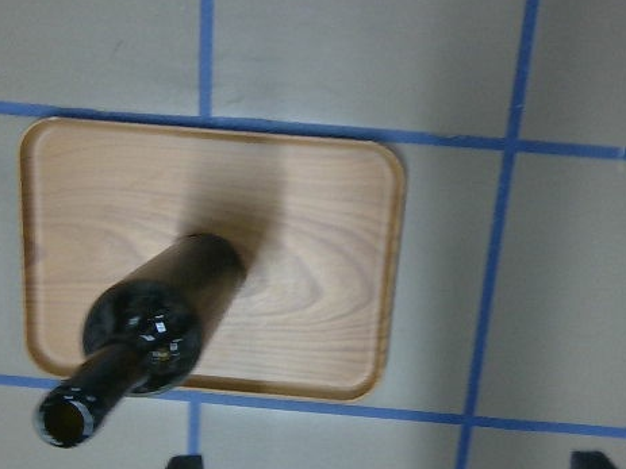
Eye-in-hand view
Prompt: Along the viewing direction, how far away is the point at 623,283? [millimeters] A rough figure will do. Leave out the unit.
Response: 506

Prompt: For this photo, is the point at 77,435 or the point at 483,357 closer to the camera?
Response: point at 77,435

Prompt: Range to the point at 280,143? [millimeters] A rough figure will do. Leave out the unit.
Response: 501

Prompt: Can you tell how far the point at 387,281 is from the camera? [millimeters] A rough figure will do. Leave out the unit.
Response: 520

